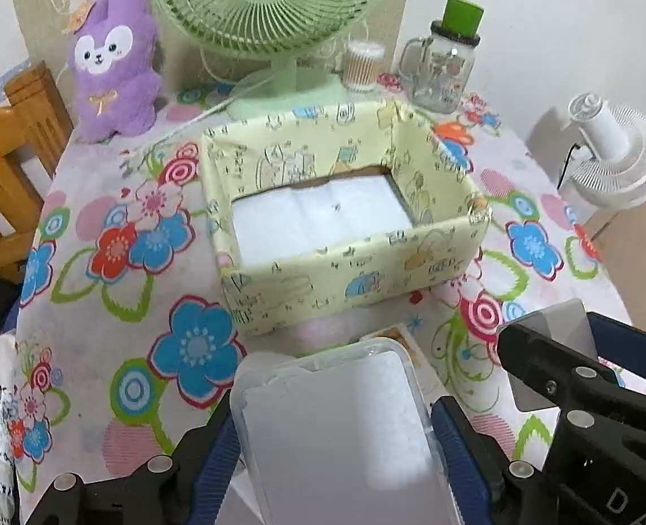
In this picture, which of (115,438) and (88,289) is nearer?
(115,438)

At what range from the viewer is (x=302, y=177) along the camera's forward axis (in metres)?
0.34

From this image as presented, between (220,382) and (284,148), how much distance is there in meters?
0.21

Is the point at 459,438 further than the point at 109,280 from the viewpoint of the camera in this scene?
No

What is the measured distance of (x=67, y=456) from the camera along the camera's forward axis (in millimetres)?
199

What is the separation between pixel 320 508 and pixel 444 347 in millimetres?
226

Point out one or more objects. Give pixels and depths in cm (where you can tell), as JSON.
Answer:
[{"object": "clear plastic case", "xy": [346, 477]}, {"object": "flowered tablecloth", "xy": [98, 421], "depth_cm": 22.1}, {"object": "yellow cartoon-printed box", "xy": [351, 275], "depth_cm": 23.1}]

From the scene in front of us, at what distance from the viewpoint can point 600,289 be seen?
0.33 meters

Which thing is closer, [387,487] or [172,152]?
[387,487]

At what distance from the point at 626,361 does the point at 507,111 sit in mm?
765

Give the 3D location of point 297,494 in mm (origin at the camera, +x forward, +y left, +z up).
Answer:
(81, 8, -64)

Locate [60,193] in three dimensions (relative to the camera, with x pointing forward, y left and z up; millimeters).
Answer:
(357, 348, 105)

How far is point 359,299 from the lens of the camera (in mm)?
271

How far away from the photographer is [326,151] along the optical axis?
32.2cm

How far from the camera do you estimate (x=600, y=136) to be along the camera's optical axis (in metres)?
0.53

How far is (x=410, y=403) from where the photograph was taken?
0.10 meters

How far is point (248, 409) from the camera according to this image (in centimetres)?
9.3

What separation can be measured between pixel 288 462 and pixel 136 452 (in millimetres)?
207
